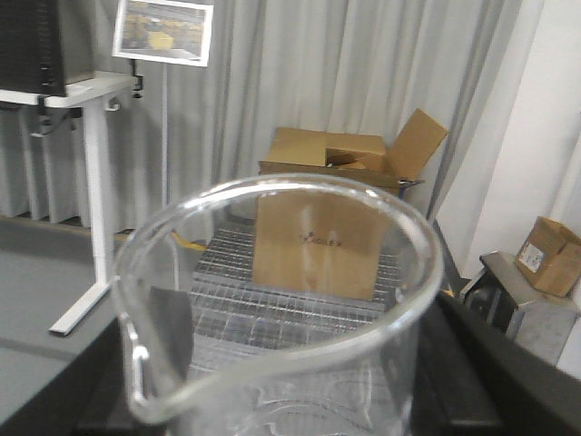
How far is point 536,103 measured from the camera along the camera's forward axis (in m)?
1.805

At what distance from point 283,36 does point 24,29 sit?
1.011m

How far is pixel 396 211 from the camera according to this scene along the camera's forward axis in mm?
115

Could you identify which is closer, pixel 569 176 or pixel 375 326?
pixel 375 326

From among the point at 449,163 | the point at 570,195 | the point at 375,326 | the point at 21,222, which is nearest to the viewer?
the point at 375,326

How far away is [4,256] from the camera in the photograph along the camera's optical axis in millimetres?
2081

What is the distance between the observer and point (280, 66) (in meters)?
2.019

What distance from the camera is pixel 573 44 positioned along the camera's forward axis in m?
1.705

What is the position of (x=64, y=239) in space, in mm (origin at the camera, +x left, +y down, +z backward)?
(1146, 181, -2277)

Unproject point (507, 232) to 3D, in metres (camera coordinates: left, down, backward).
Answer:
(-0.968, 0.128, -2.014)

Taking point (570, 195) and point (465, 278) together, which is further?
point (465, 278)

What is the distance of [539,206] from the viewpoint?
1948mm

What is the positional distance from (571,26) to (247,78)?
130.1 cm

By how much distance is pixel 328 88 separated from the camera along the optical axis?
80.60 inches

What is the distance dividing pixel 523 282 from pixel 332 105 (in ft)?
3.523

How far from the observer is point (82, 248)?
2217 millimetres

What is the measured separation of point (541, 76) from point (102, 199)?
1.786m

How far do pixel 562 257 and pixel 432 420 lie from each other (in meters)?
1.707

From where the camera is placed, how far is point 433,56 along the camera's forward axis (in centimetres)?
187.6

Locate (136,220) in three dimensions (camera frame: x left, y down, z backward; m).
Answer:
(0.787, 0.086, -2.291)

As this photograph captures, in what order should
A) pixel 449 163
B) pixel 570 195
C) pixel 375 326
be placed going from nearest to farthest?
1. pixel 375 326
2. pixel 570 195
3. pixel 449 163

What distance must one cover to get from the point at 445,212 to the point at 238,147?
3.566 ft

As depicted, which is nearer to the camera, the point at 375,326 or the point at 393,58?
the point at 375,326
